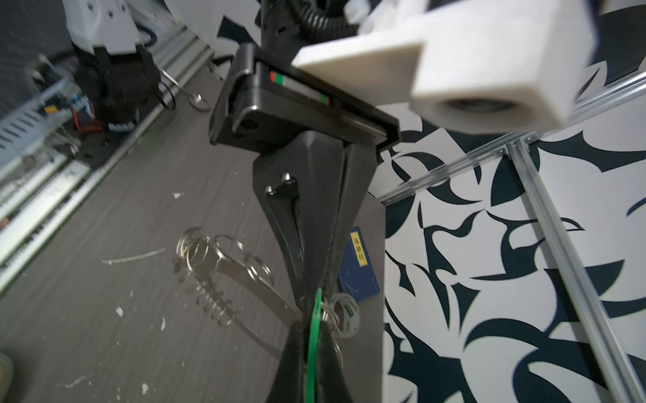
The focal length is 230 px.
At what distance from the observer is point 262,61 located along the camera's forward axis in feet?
0.294

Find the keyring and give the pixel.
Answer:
(241,270)

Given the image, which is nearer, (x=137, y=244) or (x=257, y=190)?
(x=257, y=190)

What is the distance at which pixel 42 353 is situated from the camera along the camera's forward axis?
273 millimetres

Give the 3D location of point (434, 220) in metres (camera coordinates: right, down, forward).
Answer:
(0.394, 0.047, 0.705)

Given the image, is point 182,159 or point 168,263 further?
point 182,159

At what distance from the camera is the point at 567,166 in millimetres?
506

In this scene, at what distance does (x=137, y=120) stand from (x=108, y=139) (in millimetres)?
58

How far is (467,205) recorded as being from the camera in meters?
0.642

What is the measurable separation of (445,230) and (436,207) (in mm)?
83

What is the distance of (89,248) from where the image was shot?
330mm

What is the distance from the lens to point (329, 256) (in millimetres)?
108

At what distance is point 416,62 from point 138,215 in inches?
17.64

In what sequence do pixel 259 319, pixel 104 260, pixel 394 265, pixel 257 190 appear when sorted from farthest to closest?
pixel 394 265
pixel 259 319
pixel 104 260
pixel 257 190

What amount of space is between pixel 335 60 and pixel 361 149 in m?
0.039

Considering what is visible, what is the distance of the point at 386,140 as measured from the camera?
14.0cm

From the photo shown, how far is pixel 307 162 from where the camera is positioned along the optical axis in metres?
0.097

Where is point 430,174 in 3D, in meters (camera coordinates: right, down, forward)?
(0.412, -0.095, 0.762)
